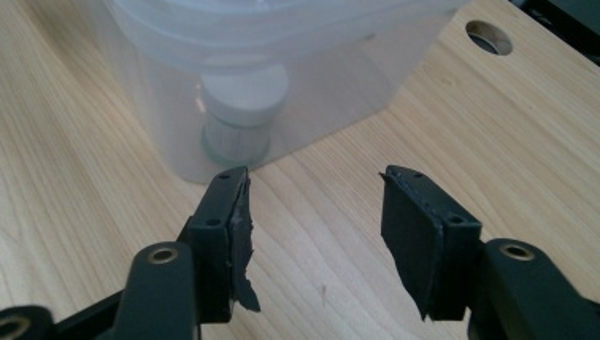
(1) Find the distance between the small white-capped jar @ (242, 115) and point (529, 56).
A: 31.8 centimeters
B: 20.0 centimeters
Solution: A
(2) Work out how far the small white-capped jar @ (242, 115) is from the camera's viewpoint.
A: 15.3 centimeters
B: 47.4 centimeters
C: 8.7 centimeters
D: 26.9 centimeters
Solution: A
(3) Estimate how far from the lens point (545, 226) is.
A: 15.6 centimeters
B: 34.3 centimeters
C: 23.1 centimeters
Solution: C
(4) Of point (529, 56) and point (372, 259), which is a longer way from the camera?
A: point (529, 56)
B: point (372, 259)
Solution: A
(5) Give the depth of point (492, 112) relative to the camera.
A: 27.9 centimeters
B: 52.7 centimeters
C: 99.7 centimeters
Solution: A
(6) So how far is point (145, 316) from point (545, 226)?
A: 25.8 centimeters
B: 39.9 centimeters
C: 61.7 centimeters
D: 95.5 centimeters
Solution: A
